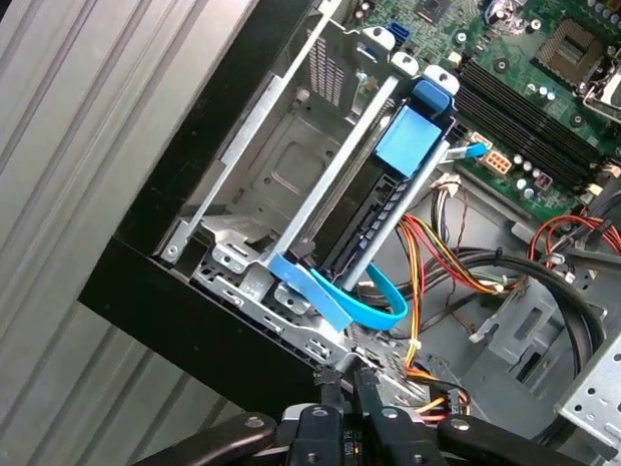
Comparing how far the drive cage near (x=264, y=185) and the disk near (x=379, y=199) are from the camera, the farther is the drive cage.
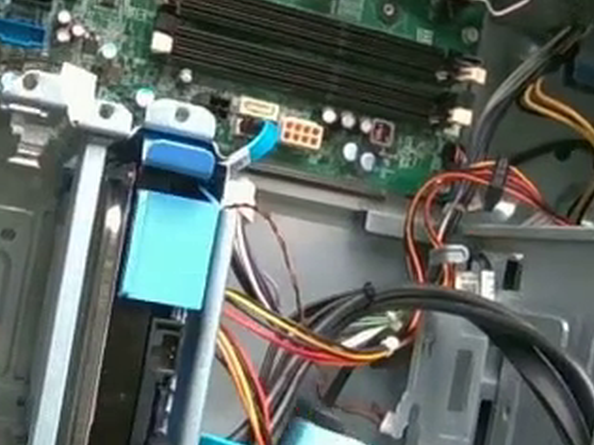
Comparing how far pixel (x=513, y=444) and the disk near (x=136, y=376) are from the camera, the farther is pixel (x=513, y=444).
